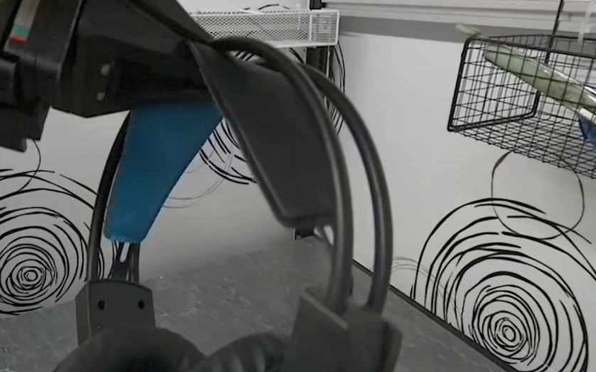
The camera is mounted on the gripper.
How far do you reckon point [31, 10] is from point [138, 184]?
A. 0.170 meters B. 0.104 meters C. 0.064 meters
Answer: B
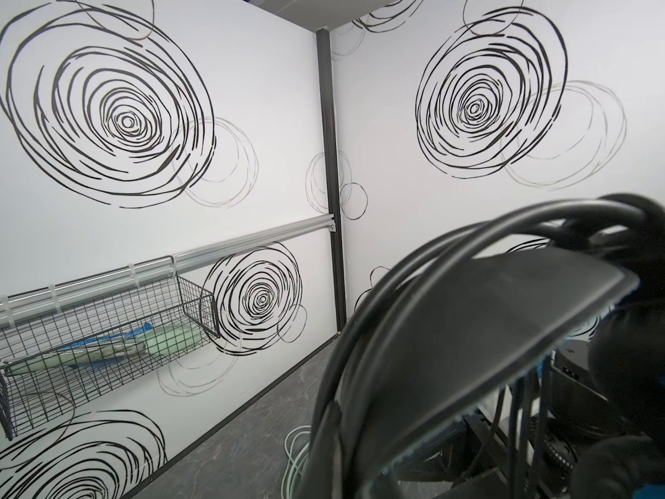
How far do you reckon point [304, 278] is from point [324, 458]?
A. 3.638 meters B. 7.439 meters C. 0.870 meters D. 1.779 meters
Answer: C
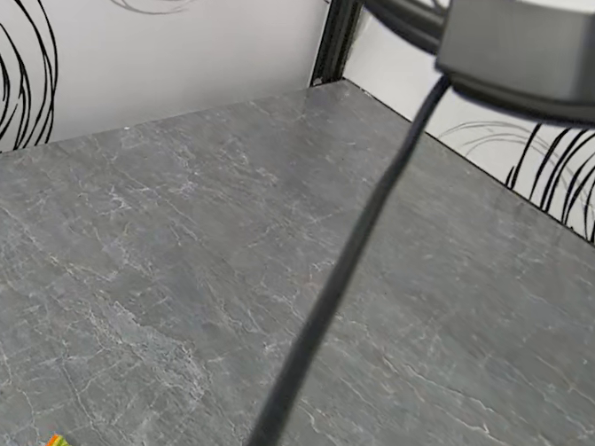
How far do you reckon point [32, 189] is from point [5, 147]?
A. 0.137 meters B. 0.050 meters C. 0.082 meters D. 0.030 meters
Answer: A
